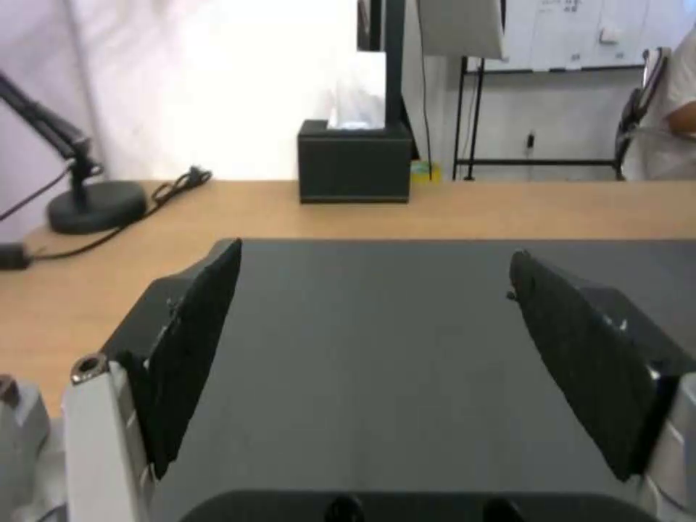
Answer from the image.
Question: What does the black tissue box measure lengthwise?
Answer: about 19.2 centimeters

